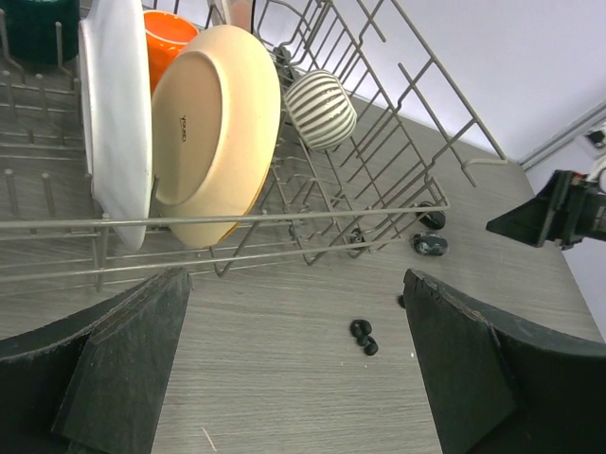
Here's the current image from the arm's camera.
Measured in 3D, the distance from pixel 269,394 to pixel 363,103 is 0.582 meters.
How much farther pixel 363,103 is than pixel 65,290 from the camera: 0.407 meters.
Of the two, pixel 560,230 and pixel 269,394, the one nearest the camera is pixel 269,394.
